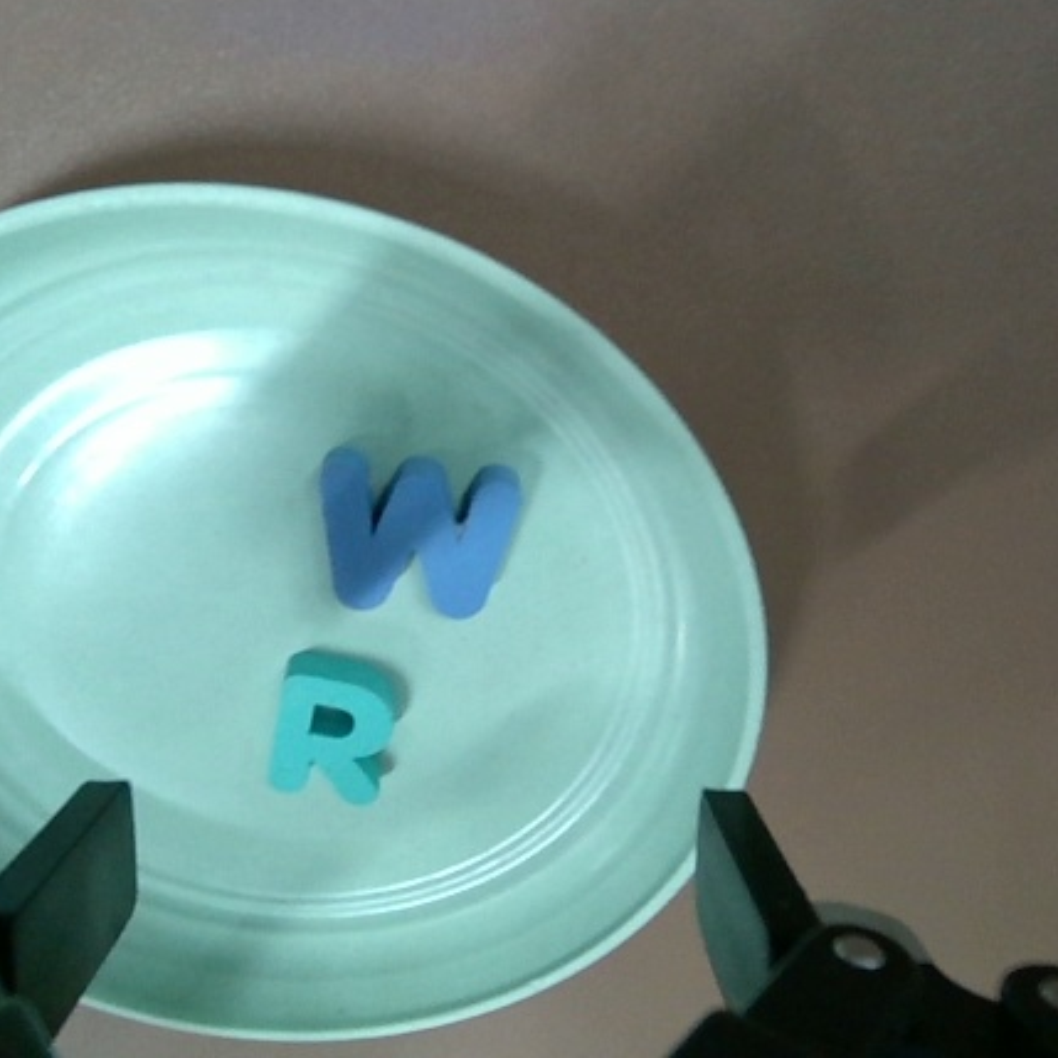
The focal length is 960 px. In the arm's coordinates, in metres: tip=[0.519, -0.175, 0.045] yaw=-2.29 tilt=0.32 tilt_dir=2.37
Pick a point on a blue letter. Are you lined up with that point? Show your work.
Blue letter: at (462, 551)
Going straight down, the gripper lands at: (434, 672)
Offset right in the image ≈ 0.007 m
Offset up in the image ≈ 0.034 m
Image right, in the arm's axes = (cos(yaw), sin(yaw)) = (cos(-2.29), sin(-2.29)) = (-0.659, -0.752)
Image up, in the arm's axes = (-sin(yaw), cos(yaw)) = (0.752, -0.659)
Move = offset right × image right + offset up × image up = 0.007 × (-0.659, -0.752) + 0.034 × (0.752, -0.659) = (0.021, -0.028) m
Goal = tip + move = (0.519, -0.175) + (0.021, -0.028) = (0.540, -0.203) m
Length of the move = √(0.021² + (-0.028)²) = 0.035 m
Lined up (within 0.02 m)? 0.035 ≥ 0.02, so no
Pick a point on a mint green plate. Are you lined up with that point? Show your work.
Mint green plate: at (23, 565)
Going straight down, the gripper lands at: (434, 672)
Offset right in the image ≈ -0.085 m
Offset up in the image ≈ 0.028 m
Image right, in the arm's axes = (cos(yaw), sin(yaw)) = (cos(-2.29), sin(-2.29)) = (-0.659, -0.752)
Image up, in the arm's axes = (-sin(yaw), cos(yaw)) = (0.752, -0.659)
Move = offset right × image right + offset up × image up = -0.085 × (-0.659, -0.752) + 0.028 × (0.752, -0.659) = (0.077, 0.045) m
Goal = tip + move = (0.519, -0.175) + (0.077, 0.045) = (0.596, -0.130) m
Length of the move = √(0.077² + 0.045²) = 0.089 m
Lined up (within 0.02 m)? 0.089 ≥ 0.02, so no
